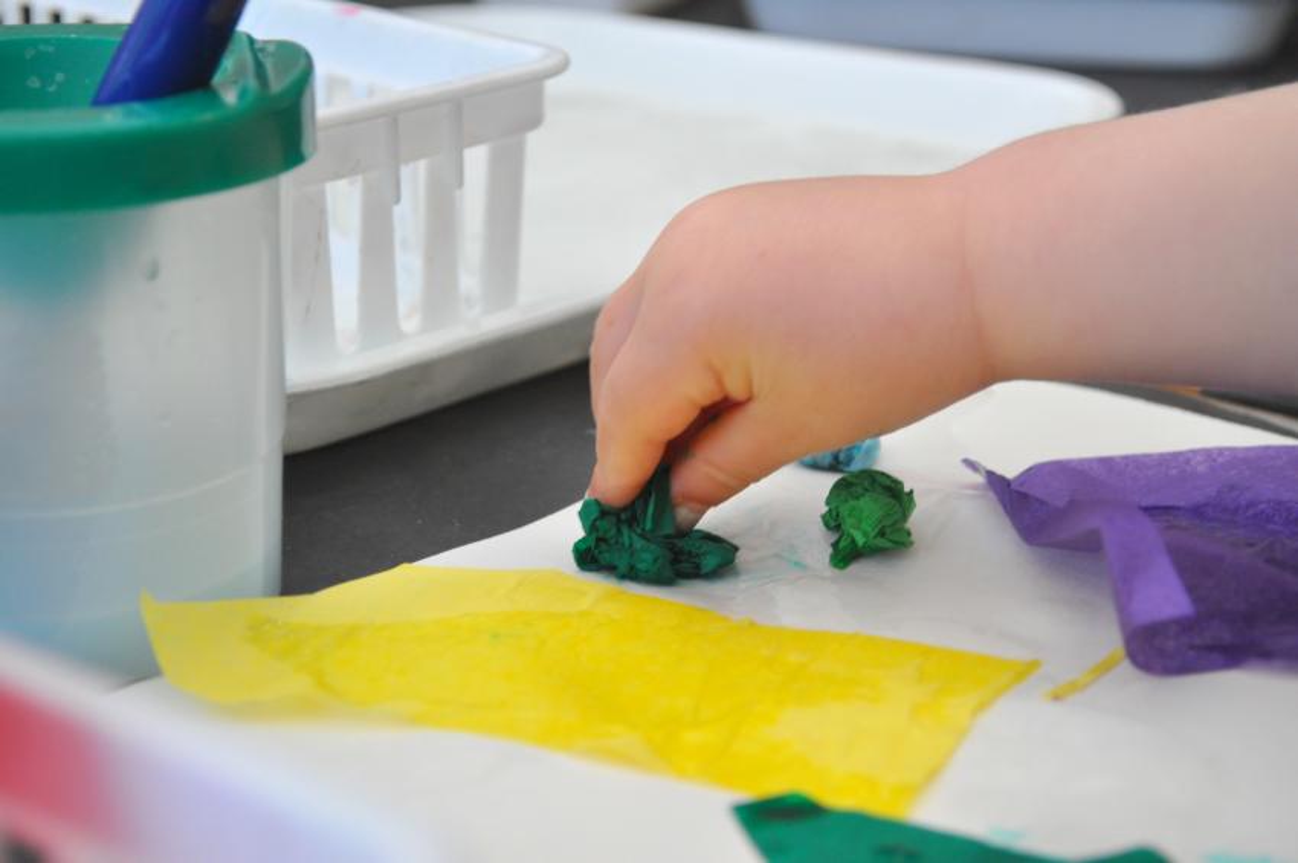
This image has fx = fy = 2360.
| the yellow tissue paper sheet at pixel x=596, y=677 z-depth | 34.3 cm |
